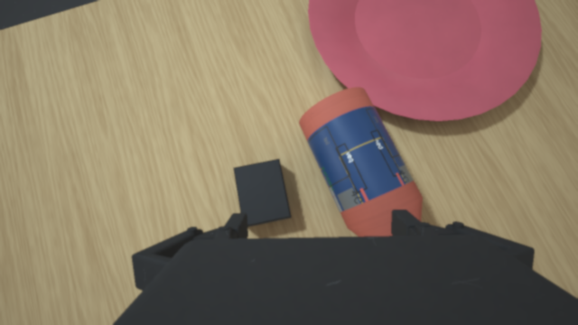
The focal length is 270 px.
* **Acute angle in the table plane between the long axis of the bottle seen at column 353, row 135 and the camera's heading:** 24°
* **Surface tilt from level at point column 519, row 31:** 12°
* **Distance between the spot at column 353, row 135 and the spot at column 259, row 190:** 76 millimetres
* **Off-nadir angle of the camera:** 13°
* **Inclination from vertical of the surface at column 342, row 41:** 76°
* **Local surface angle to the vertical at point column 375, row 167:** 88°
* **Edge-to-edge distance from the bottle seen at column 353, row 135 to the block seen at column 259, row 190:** 24 millimetres
